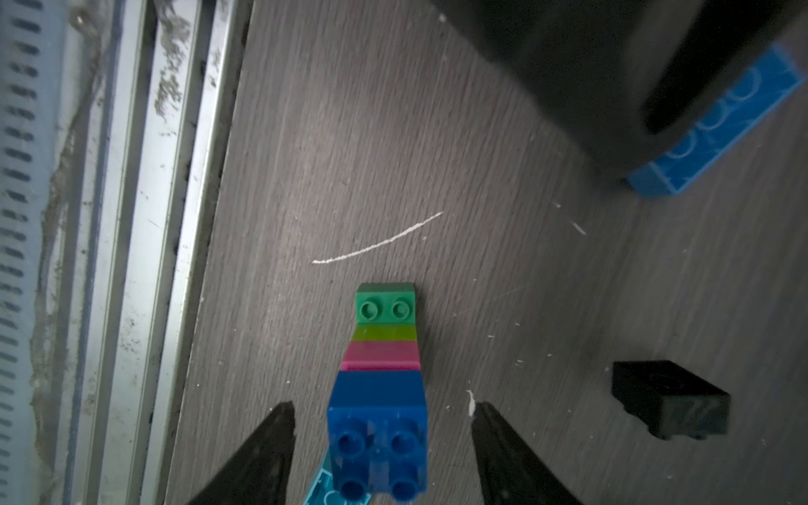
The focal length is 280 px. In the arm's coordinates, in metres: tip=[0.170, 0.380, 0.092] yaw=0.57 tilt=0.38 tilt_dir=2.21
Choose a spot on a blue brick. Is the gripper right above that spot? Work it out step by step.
Blue brick: at (377, 405)
Where the gripper would land: (391, 416)
Offset right in the image ≈ -0.004 m
Offset up in the image ≈ 0.005 m
Image right, in the arm's axes = (cos(yaw), sin(yaw)) = (cos(0.57), sin(0.57)) = (0.842, 0.540)
Image up, in the arm's axes = (-sin(yaw), cos(yaw)) = (-0.540, 0.842)
Move = offset right × image right + offset up × image up = -0.004 × (0.842, 0.540) + 0.005 × (-0.540, 0.842) = (-0.006, 0.002) m
Target = tip + move = (0.170, 0.380) + (-0.006, 0.002) = (0.164, 0.382) m
Distance to move = √((-0.006)² + 0.002²) = 0.006 m
Lined up (within 0.02 m)? 0.006 < 0.02, so yes
